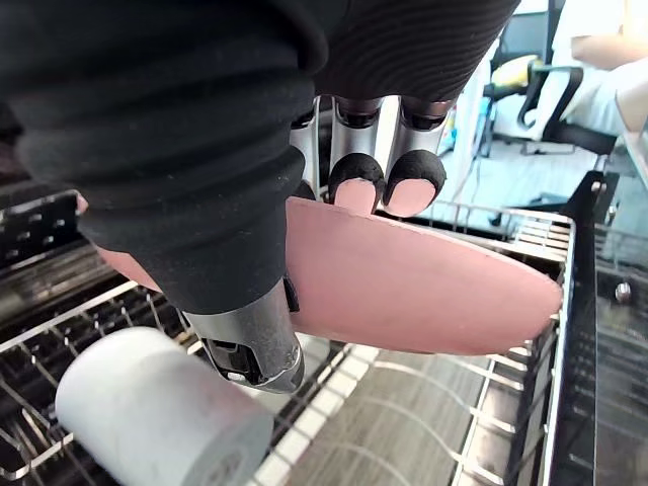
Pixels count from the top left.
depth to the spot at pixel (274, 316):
2.9 inches.
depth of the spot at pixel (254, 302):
2.6 inches.
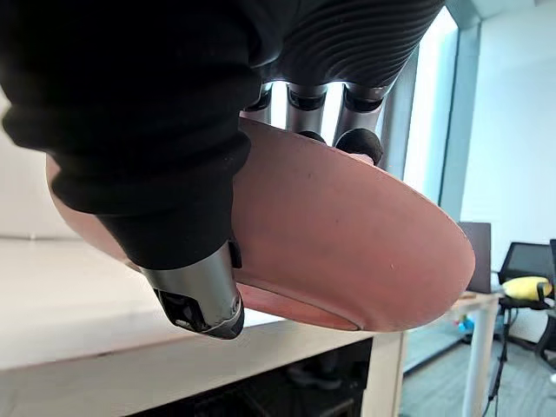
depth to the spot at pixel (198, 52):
1.6 inches.
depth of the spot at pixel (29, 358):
5.1 inches.
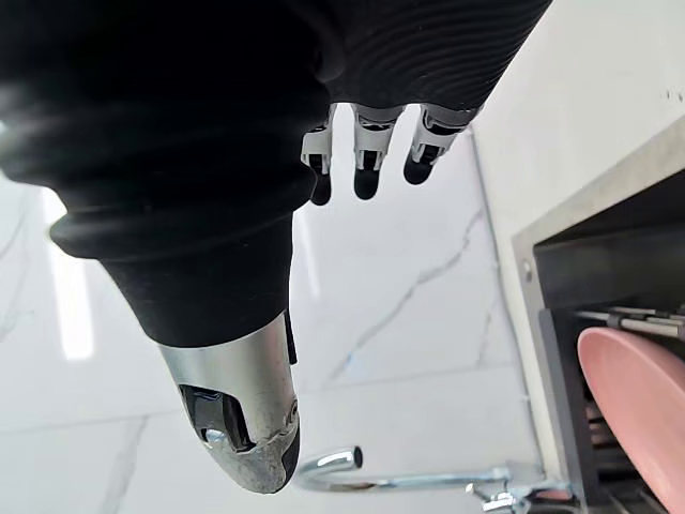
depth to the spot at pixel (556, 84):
10.1 inches.
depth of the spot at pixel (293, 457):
3.3 inches.
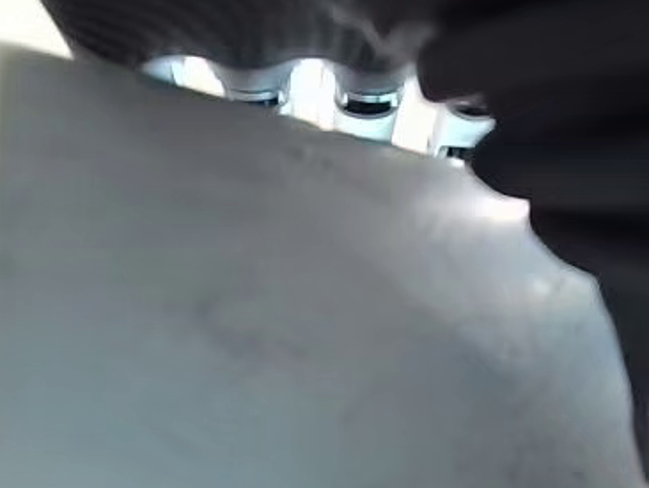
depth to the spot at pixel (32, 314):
2.6 inches.
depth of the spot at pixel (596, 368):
4.4 inches.
